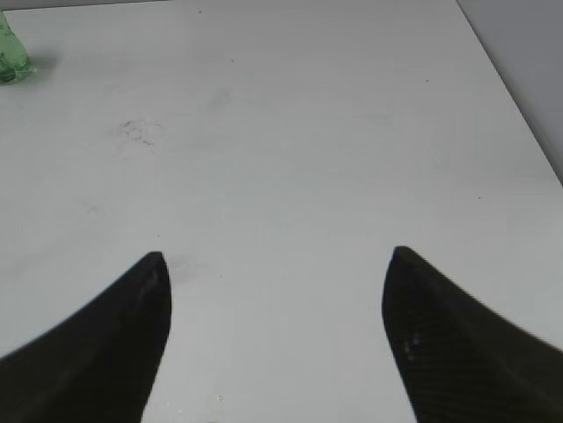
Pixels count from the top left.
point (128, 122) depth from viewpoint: 19.1in.
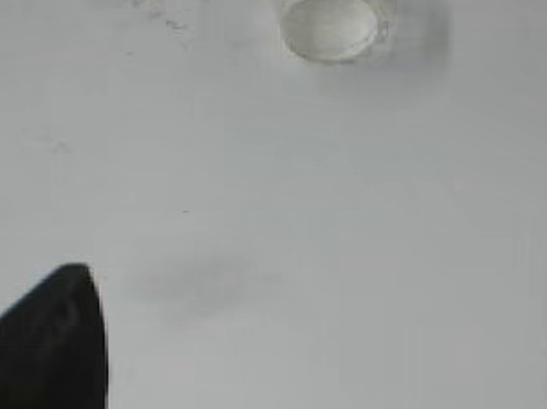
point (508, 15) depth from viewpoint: 18.0in.
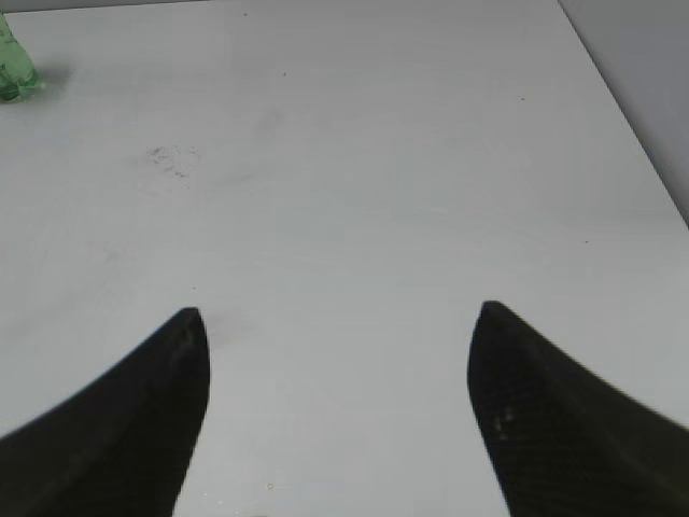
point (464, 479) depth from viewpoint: 12.2in.
